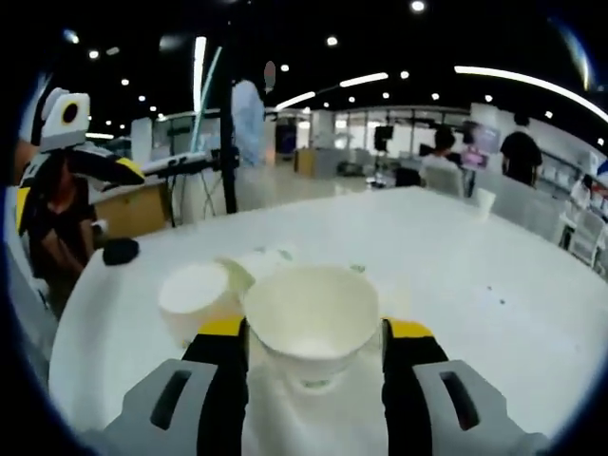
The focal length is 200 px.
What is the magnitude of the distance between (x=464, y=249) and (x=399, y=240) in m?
0.169

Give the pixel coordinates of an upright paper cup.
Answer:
[310, 318]

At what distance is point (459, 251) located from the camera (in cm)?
35.9

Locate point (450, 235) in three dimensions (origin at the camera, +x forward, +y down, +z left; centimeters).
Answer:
(43.5, 1.2, -36.8)

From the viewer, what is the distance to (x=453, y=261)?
323mm

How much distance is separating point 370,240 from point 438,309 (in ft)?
0.691

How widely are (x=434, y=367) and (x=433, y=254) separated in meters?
0.368

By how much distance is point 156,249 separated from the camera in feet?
1.070

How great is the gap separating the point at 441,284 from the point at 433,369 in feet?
0.921

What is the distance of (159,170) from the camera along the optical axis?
1.046 feet

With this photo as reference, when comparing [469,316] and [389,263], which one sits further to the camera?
[389,263]

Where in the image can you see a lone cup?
(486, 201)

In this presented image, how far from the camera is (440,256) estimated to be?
13.47 inches

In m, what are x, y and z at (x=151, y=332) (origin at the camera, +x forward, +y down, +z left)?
(0.159, 0.121, 0.189)

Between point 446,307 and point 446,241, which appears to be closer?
point 446,307

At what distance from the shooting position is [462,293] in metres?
0.240

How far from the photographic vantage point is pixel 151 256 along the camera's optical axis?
11.90 inches

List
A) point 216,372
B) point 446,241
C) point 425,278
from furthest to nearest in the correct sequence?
1. point 446,241
2. point 425,278
3. point 216,372

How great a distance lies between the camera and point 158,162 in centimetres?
31.7
